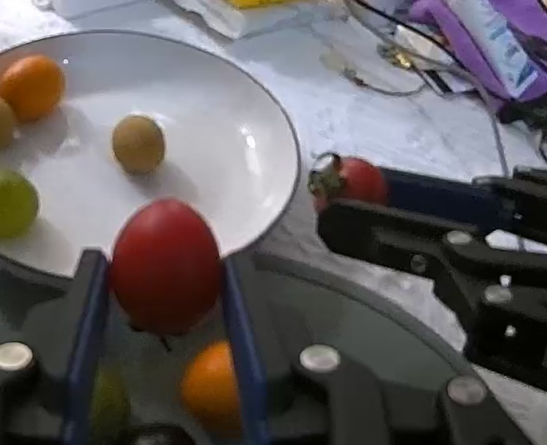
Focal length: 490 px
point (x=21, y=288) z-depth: 18.0 cm
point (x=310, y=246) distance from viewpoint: 24.3 cm
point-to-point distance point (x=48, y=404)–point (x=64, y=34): 24.3 cm
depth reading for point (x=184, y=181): 23.5 cm
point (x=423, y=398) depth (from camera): 8.4 cm
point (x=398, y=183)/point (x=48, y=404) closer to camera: point (x=48, y=404)
